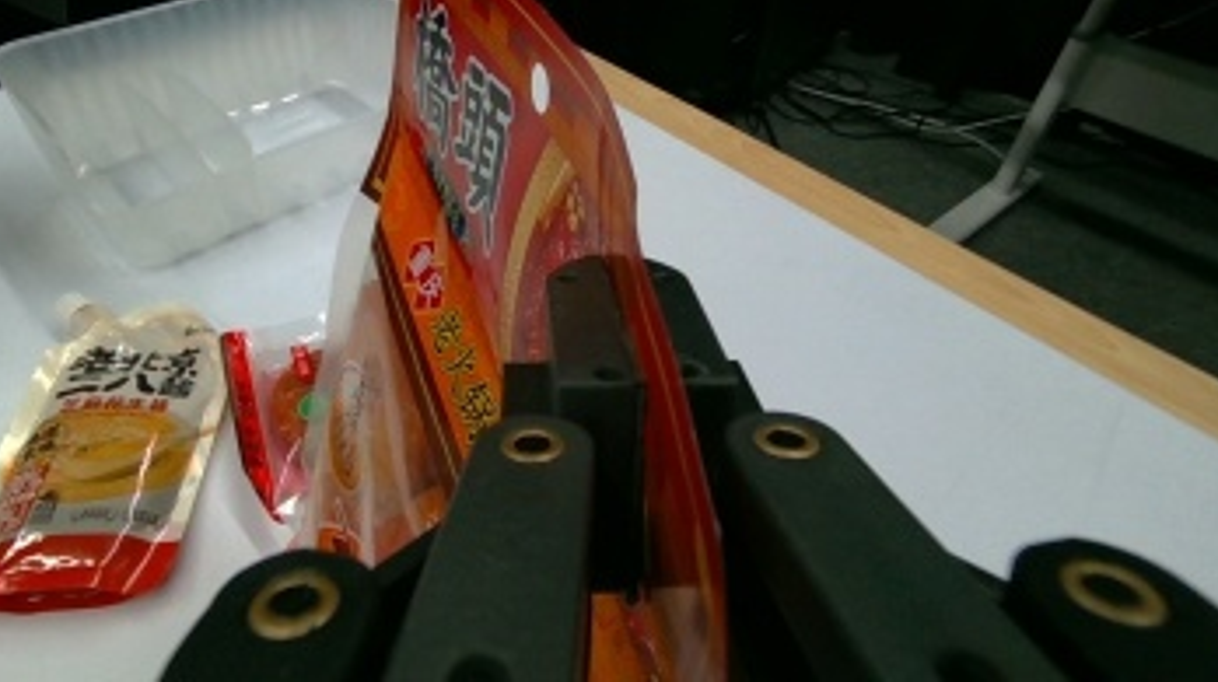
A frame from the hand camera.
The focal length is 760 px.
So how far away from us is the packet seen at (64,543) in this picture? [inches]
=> It's 11.5 in away.
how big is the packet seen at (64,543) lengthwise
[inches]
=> It's about 6.1 in long.
